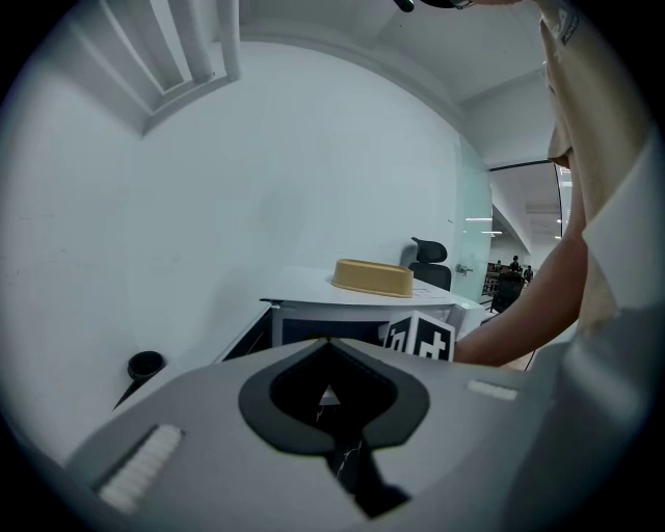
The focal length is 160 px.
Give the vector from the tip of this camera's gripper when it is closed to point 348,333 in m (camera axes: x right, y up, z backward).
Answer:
(0.017, -0.052, -0.120)

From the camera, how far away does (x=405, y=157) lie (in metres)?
0.94

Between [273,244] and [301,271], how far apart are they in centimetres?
43.3

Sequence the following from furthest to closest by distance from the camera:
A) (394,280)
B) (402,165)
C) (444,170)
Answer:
1. (444,170)
2. (402,165)
3. (394,280)

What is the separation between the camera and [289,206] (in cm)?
76.3

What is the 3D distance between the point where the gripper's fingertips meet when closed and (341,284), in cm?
18.1

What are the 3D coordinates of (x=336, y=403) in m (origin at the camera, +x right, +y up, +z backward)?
(0.007, -0.280, -0.256)

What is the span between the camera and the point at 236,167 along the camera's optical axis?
2.110ft

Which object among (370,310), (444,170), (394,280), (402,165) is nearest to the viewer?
(370,310)

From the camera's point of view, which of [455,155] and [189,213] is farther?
[455,155]

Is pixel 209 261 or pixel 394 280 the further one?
pixel 209 261

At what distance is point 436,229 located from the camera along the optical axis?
1115 millimetres

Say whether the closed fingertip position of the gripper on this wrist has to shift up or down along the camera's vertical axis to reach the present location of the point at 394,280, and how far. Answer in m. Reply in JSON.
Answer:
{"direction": "up", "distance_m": 0.027}

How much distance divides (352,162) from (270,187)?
49.7 centimetres

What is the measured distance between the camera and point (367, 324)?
0.23 meters

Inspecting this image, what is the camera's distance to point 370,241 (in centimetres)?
93.7

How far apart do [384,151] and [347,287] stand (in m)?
1.05

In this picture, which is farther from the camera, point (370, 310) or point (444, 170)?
point (444, 170)

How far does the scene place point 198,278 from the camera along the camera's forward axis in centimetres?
64.6

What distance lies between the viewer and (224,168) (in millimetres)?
624

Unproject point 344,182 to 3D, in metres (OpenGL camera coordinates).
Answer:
(0.067, 0.475, -0.835)

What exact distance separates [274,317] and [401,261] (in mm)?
1006

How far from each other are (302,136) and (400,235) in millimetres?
856

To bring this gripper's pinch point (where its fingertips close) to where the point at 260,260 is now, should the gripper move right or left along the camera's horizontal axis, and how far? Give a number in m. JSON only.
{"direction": "left", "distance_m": 0.375}

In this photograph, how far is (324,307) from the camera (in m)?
0.22

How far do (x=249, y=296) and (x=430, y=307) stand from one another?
31.34 inches

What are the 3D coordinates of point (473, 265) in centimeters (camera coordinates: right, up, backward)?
(148.5, -0.3, -133.3)
